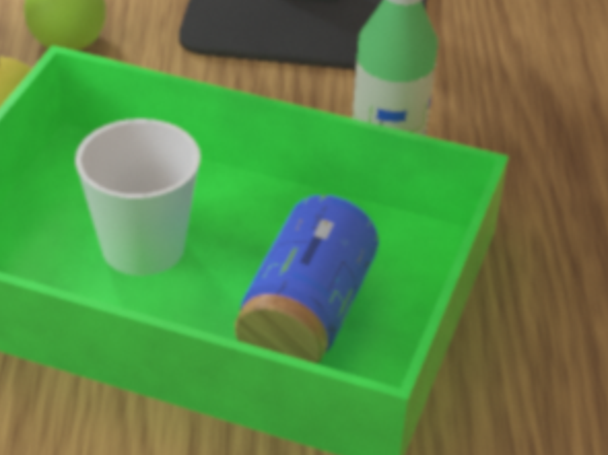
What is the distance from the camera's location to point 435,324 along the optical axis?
931 mm

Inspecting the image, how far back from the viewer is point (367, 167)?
111.0 cm

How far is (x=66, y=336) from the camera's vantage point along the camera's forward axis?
3.149 feet

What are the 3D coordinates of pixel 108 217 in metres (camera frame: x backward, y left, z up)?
(-1.014, 0.142, 0.007)

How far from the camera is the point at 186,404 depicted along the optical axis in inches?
37.86

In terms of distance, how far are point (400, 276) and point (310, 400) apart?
0.18 meters

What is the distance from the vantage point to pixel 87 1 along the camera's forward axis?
1.24 m

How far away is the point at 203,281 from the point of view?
3.465ft

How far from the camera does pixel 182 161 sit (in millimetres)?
1054

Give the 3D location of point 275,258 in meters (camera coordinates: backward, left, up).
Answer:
(-0.985, 0.020, -0.022)

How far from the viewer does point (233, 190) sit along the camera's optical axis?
1.14 meters

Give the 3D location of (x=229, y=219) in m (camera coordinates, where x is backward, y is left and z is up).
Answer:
(-1.109, 0.059, 0.006)

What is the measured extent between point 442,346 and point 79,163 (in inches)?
11.45

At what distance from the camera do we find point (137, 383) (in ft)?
3.17
